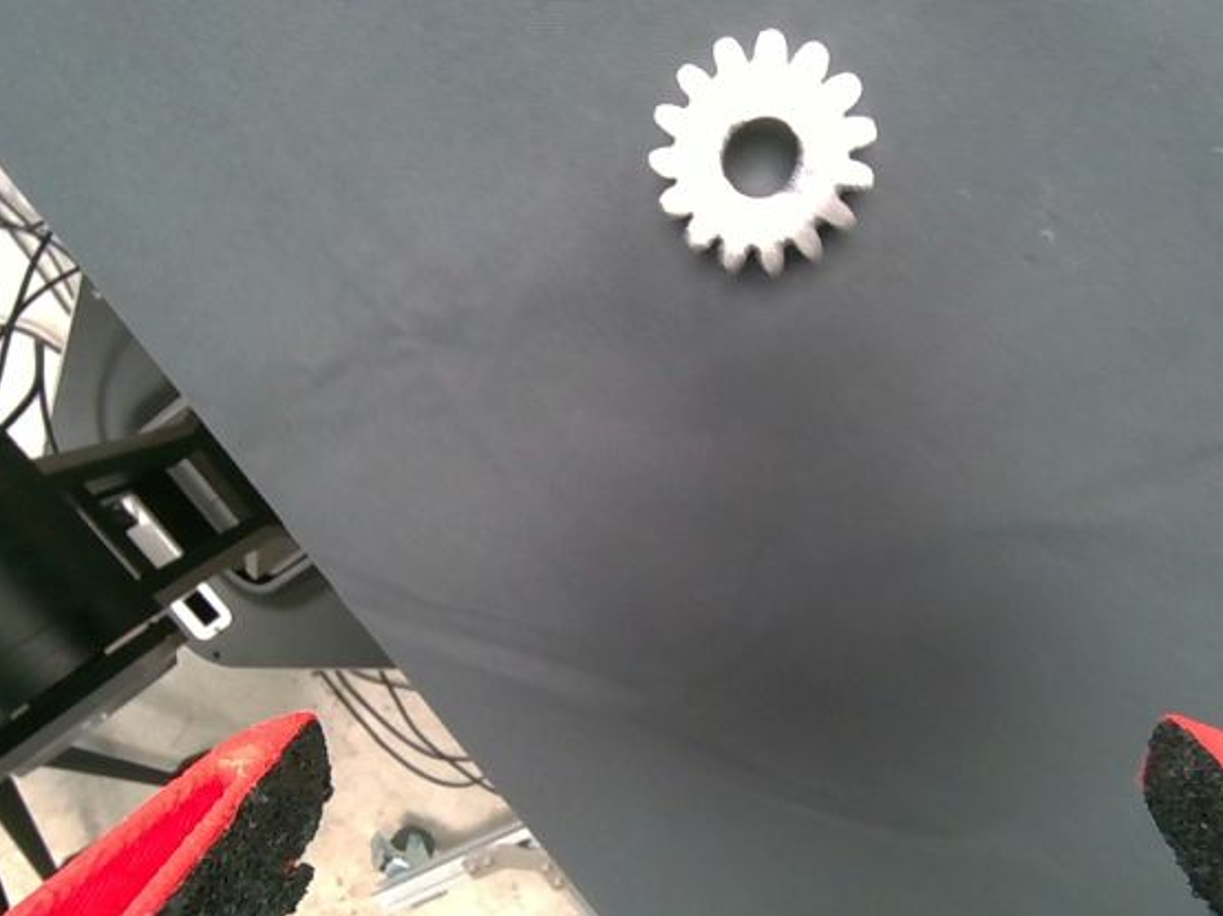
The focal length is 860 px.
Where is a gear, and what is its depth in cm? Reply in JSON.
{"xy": [773, 87], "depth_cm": 15.5}
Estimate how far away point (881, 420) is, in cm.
19.5
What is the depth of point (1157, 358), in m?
0.180
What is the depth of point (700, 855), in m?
0.244
